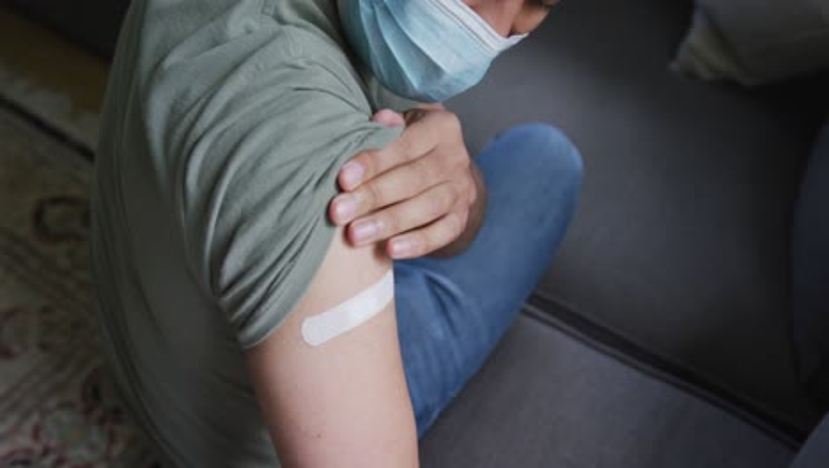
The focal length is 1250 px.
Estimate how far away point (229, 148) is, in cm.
80.6
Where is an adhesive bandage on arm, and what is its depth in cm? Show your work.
Position in the image: (349, 312)
Endpoints: (305, 339), (394, 284)
Size in pixels = √((394 - 305)² + (339 - 284)²) = 105 px
Physical size ≈ 6.9 cm
Distance = focal length × physical size / size in pixels = 1250 × 6.9 / 105 = 82.1 cm
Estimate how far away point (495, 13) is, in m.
0.91
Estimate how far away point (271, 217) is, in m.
0.80
